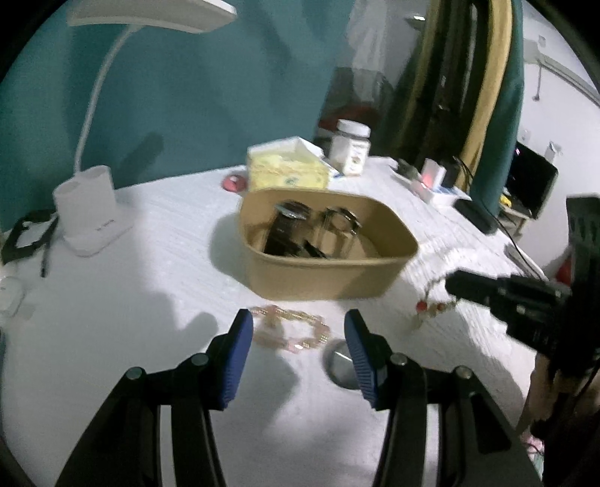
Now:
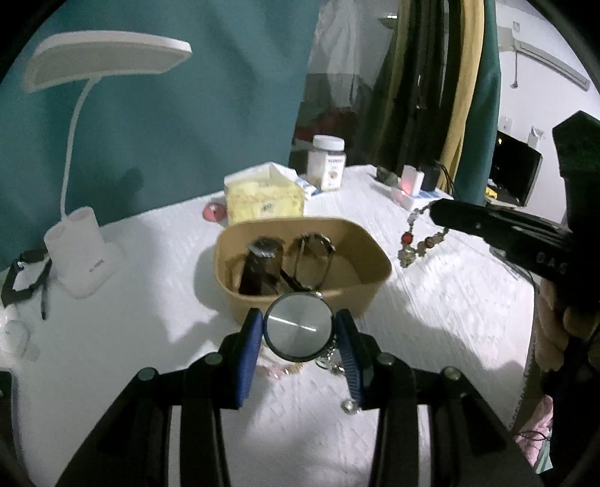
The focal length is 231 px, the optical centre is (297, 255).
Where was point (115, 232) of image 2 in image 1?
[128, 195]
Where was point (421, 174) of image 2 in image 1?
[442, 169]
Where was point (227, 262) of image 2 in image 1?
[249, 227]
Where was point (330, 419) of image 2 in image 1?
[349, 400]
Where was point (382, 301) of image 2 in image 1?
[403, 283]
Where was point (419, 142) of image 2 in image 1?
[438, 143]
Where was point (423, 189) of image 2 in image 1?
[443, 185]
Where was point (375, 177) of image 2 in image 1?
[396, 169]
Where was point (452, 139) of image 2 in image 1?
[471, 144]
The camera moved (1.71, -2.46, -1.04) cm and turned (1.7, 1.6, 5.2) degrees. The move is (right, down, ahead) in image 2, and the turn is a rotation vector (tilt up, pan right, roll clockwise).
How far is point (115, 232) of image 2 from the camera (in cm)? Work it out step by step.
Match in image 1: (128, 195)
Lens distortion: too large to triangulate
Depth by eye ≈ 30.1 cm
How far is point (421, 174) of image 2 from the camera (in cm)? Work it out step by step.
Match in image 1: (442, 169)
Lens distortion: too large to triangulate
Depth by eye ≈ 42.2 cm
